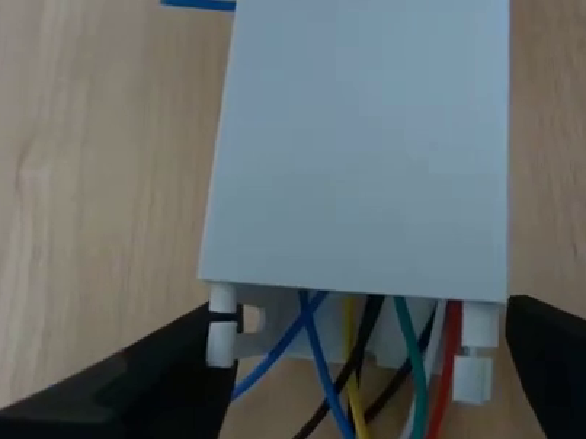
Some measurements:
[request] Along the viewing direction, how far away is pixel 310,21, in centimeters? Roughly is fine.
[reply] That's 8 centimeters.
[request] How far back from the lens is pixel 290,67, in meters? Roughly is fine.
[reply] Somewhere near 0.08 meters.
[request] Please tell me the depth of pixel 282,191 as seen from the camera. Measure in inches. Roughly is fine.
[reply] Its depth is about 3 inches.
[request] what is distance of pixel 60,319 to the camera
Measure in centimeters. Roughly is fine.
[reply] 15 centimeters, roughly.
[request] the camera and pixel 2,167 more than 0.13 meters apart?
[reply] Yes
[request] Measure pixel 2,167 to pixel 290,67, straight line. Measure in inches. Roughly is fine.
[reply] approx 5 inches
